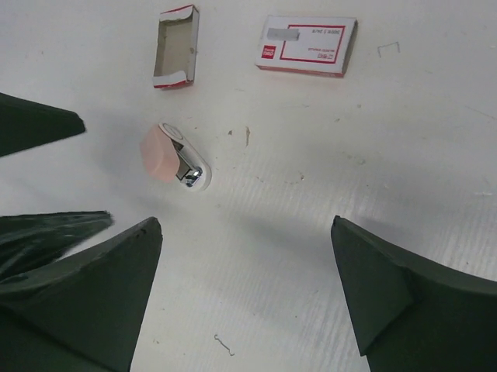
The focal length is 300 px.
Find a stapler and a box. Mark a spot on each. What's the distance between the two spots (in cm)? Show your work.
Stapler: at (175, 154), depth ≈ 24.1 cm
Box: at (306, 46), depth ≈ 21.5 cm
Offset across the image ≈ 12.5 cm
Depth offset = 24.1 − 21.5 = 2.6 cm
Straight-line distance = √(offset across the image² + depth offset²) = √(12.5² + 2.6²) = 12.8 cm
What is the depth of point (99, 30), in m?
0.336
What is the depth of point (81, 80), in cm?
34.0
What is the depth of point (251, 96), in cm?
24.5
